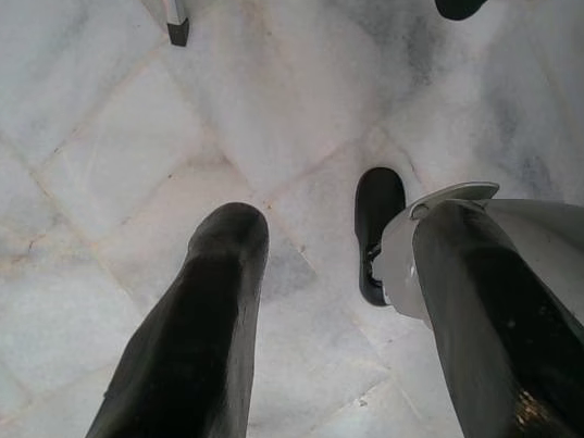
Prompt: camera to the spot at (85, 239) distance pls
Answer in centimeters. Answer in a sentence.
Response: It's about 66.1 cm away.

Prompt: So how far away from us is the spot at (332, 252) in this picture? Answer in centimeters. Answer in a sentence.
Response: I'd estimate 63.4 cm.

Prompt: The spot at (27, 221) is how far from the camera? Answer in centimeters. Tell me briefly.
Response: Around 66.5 cm.

Prompt: please estimate depth for the spot at (414, 366)
Answer in centimeters. Tell me briefly.
Response: About 64.1 cm.

